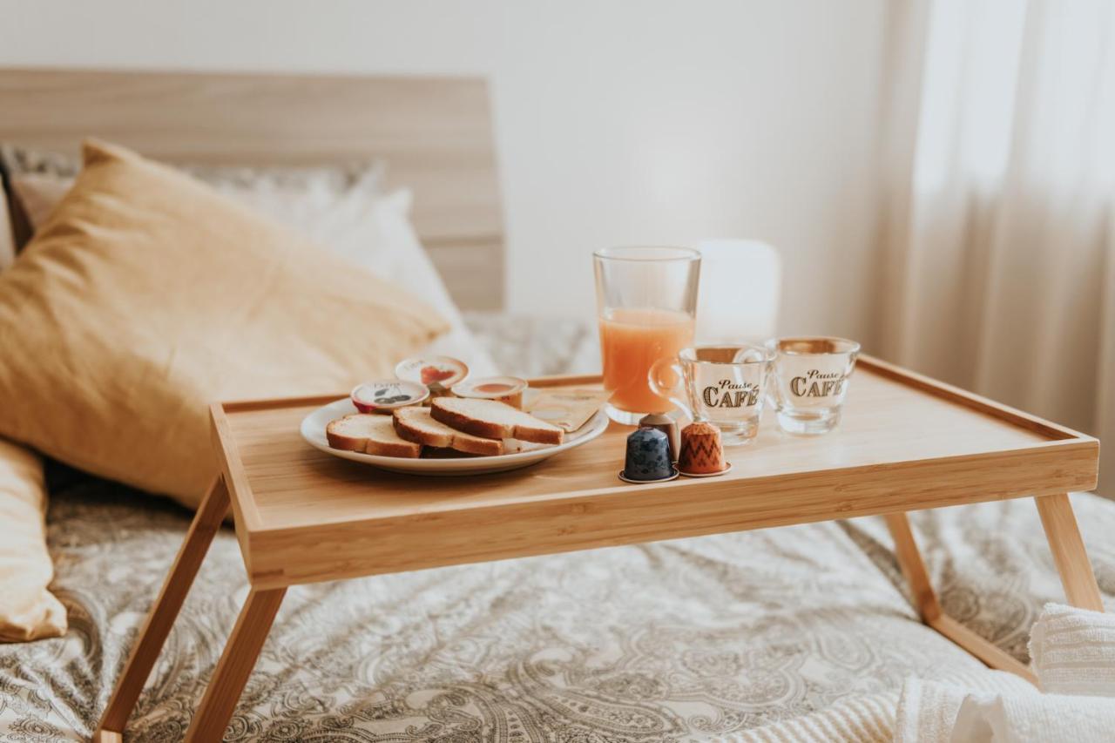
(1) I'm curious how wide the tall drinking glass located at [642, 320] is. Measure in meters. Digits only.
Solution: 0.066
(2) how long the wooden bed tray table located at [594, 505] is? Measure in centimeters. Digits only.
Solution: 55.9
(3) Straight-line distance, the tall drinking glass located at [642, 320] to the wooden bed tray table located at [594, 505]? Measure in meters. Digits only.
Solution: 0.228
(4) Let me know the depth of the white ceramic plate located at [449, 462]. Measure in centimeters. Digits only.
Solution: 94.6
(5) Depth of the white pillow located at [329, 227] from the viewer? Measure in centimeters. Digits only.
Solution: 158.8
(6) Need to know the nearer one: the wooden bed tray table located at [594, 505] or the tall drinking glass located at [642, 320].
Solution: wooden bed tray table
